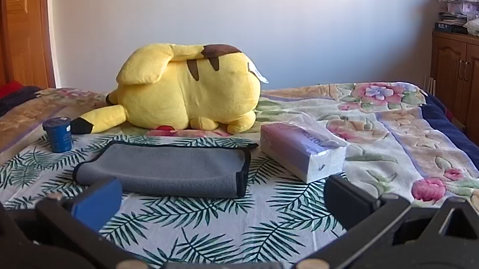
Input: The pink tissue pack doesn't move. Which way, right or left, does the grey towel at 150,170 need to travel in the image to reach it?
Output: Right.
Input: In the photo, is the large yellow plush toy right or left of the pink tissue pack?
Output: Left.
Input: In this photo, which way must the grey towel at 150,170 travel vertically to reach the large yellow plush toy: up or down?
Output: Up.
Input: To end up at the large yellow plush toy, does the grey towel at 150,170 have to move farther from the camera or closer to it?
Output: Farther.
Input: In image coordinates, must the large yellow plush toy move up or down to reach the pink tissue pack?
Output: Down.
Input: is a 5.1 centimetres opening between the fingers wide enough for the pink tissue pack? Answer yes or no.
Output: No.
